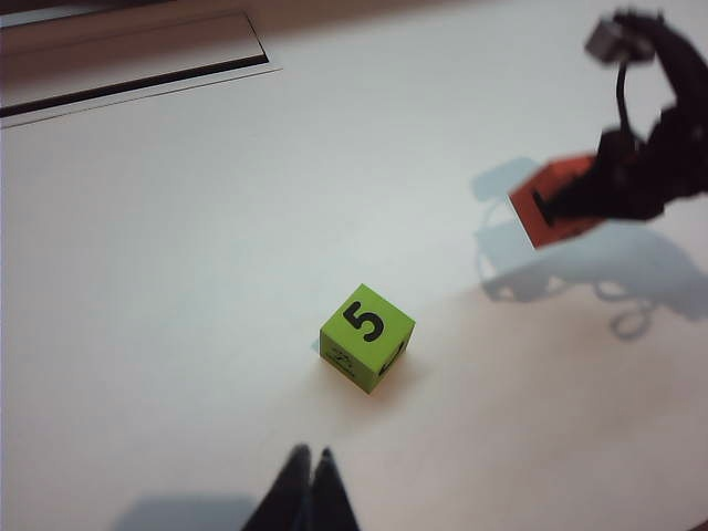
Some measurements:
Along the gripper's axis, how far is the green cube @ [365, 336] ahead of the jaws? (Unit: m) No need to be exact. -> 0.22
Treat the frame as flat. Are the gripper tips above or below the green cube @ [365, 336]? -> below
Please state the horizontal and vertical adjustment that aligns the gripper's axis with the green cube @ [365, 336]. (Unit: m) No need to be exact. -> 0.01 to the right, then 0.14 down
